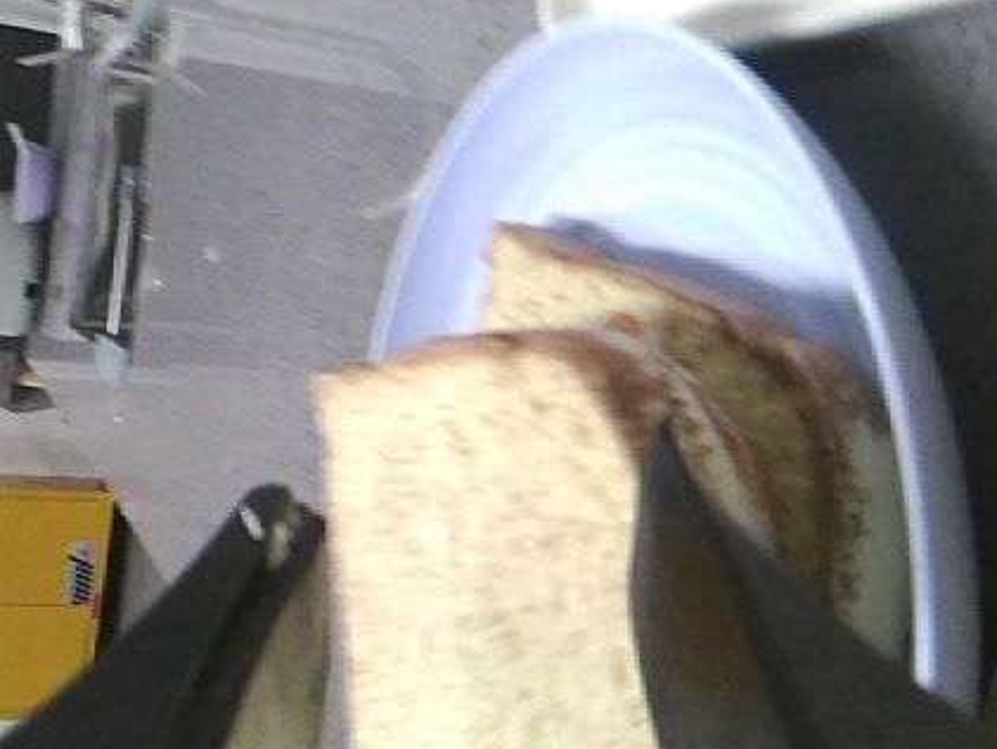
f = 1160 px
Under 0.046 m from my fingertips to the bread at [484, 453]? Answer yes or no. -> no
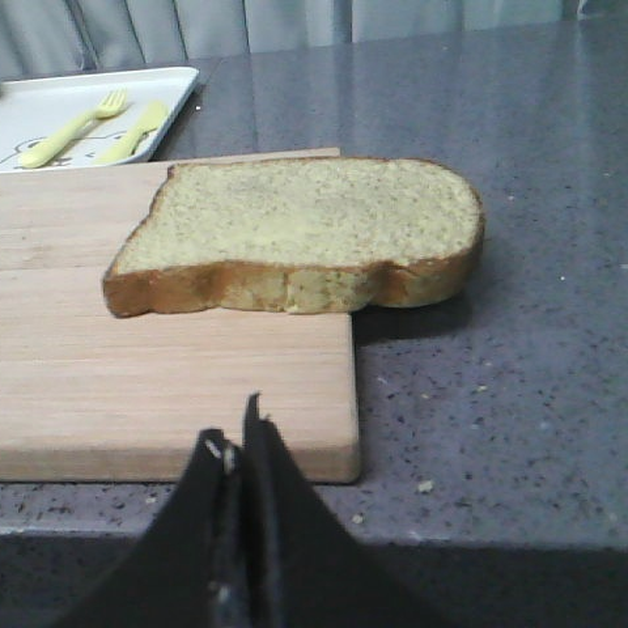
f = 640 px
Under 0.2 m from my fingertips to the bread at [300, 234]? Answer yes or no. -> yes
